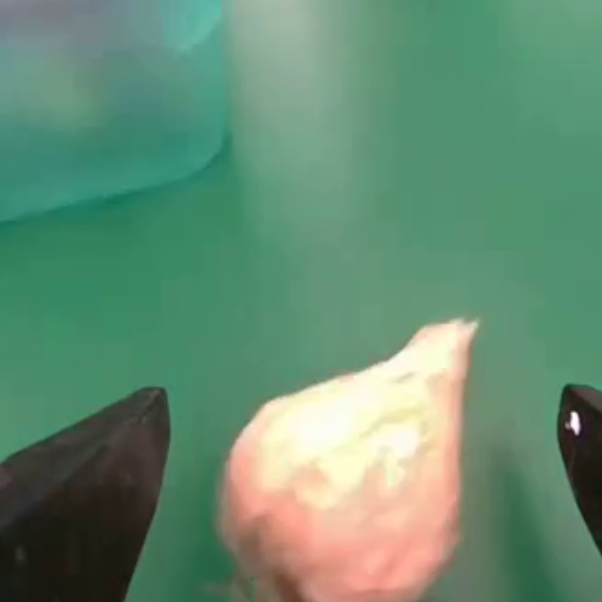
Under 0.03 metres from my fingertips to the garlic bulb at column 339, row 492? yes
